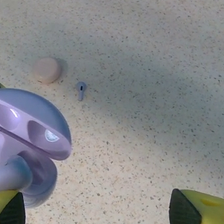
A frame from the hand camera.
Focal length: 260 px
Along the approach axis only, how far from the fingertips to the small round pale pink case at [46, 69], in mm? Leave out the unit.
351

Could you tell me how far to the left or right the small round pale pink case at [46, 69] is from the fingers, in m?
left 0.081

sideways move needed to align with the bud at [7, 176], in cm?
left 3.2

